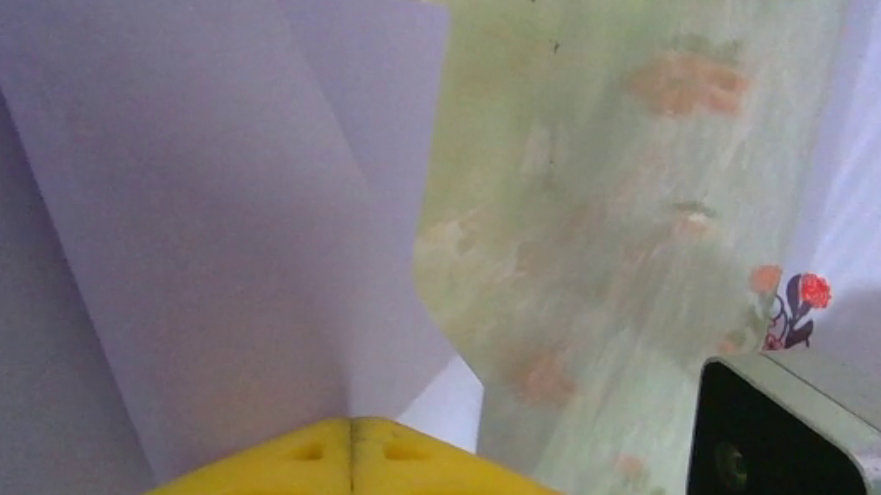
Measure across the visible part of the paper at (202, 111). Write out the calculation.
True size ~ 3.4 cm
Edges: (39, 181), (308, 67)
Size in the image = sqrt((308 - 39)**2 + (181 - 67)**2) = 292 px
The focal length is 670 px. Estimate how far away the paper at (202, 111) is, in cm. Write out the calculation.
Distance = focal length * true size / size in the image = 670 * 3.4 / 292 = 7.8 cm
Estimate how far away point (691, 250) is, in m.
0.298
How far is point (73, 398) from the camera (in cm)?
7.8
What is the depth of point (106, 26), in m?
0.066
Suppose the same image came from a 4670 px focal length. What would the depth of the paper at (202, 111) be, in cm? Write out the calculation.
Distance = focal length * true size / size in the image = 4670 * 3.4 / 292 = 54.4 cm
